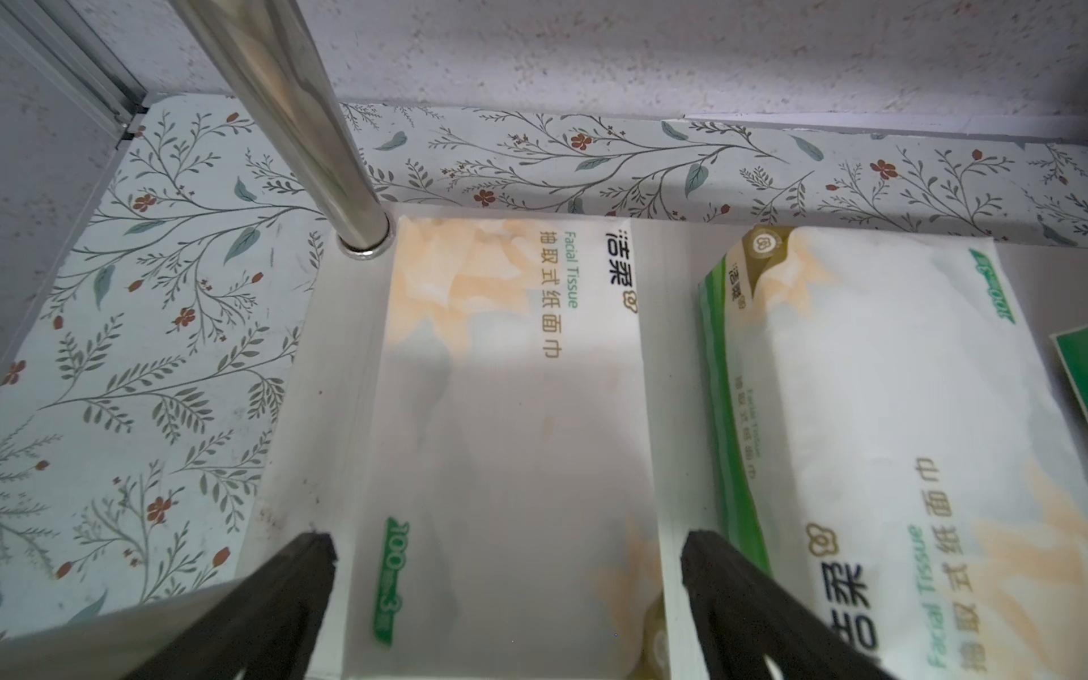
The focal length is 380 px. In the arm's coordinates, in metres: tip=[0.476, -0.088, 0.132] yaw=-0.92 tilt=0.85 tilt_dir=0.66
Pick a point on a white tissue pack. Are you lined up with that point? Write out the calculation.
White tissue pack: at (904, 504)
Where the gripper would land if it went straight down: (519, 524)
Gap right in the picture ≈ 0.104 m
Gap up in the picture ≈ 0.010 m
Picture right, in the arm's axes = (cos(yaw), sin(yaw)) = (cos(-0.92), sin(-0.92)) = (0.606, -0.796)
Picture up, in the arm's axes = (-sin(yaw), cos(yaw)) = (0.796, 0.606)
Move = gap right × picture right + gap up × picture up = 0.104 × (0.606, -0.796) + 0.010 × (0.796, 0.606) = (0.071, -0.077) m
Goal = tip + move = (0.476, -0.088) + (0.071, -0.077) = (0.547, -0.165) m
Distance to move = √(0.071² + (-0.077)²) = 0.105 m
Lined up (within 0.02 m)? 0.105 ≥ 0.02, so no
